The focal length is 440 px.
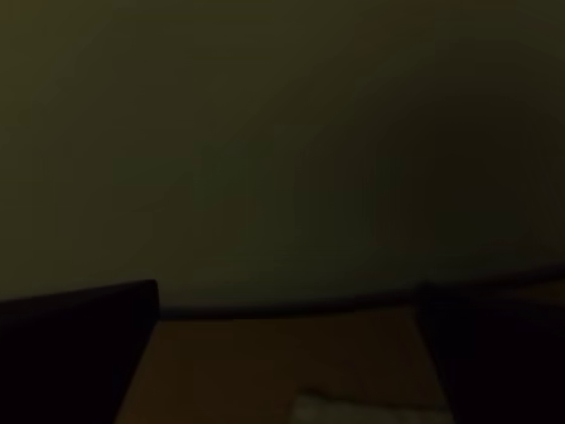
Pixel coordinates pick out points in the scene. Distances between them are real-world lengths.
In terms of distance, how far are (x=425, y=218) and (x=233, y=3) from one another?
24.8 centimetres

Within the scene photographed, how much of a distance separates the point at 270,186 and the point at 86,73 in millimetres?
157

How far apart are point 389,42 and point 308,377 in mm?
283

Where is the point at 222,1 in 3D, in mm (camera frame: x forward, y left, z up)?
(229, 35, 120)

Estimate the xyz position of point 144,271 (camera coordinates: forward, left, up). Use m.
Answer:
(0.385, 0.126, -0.056)

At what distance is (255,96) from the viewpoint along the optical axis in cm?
27.6

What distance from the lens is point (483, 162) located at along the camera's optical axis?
0.338 metres

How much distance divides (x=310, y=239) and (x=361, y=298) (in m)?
0.112

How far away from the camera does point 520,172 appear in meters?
0.351

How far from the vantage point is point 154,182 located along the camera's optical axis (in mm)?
315

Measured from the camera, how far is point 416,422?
333 mm

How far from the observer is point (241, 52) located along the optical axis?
0.830 ft

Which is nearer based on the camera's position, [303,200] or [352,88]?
[352,88]

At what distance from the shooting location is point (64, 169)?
29.8 centimetres

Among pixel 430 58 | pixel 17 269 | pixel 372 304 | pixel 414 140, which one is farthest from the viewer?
pixel 372 304

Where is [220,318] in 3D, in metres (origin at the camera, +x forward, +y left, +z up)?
(0.422, 0.062, -0.106)

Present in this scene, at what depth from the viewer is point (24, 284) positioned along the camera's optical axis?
386 mm

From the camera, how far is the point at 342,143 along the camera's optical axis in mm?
310

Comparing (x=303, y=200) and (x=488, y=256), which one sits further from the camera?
(x=488, y=256)

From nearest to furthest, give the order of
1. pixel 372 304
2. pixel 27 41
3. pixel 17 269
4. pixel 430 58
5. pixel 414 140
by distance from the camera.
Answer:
1. pixel 27 41
2. pixel 430 58
3. pixel 414 140
4. pixel 17 269
5. pixel 372 304

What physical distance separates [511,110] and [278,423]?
0.318 meters

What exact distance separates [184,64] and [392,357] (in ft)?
1.005
